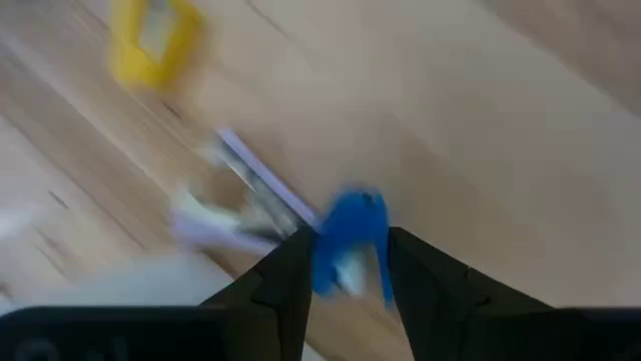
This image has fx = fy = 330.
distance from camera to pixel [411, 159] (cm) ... 11.3
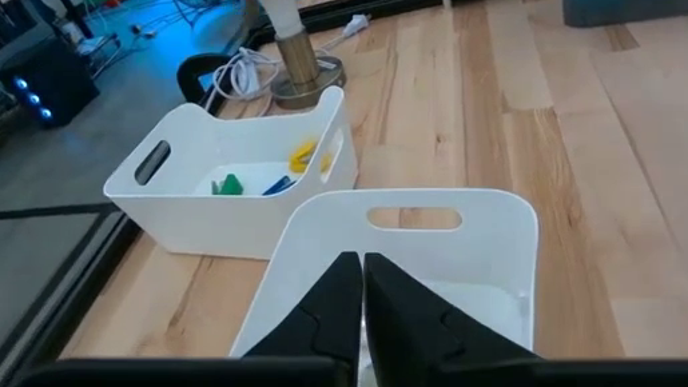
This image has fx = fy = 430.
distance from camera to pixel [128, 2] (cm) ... 467.9
